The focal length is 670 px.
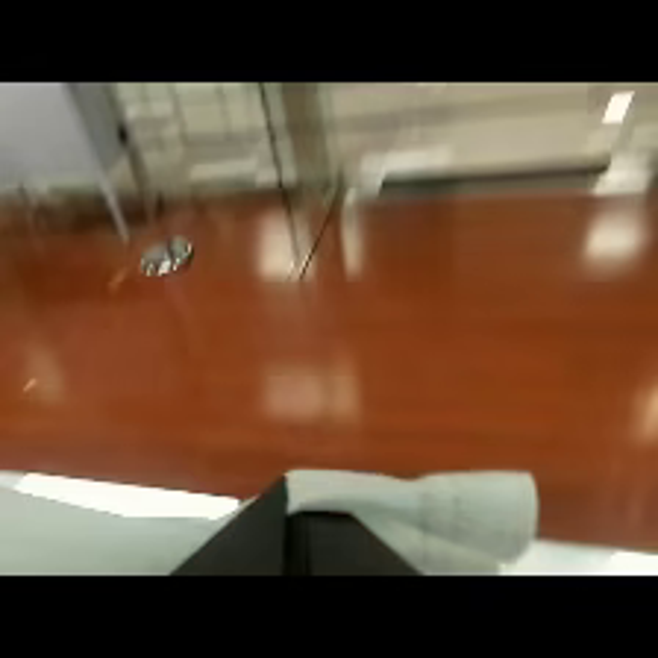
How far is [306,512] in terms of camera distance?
16.8 cm

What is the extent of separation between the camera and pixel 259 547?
0.143 m
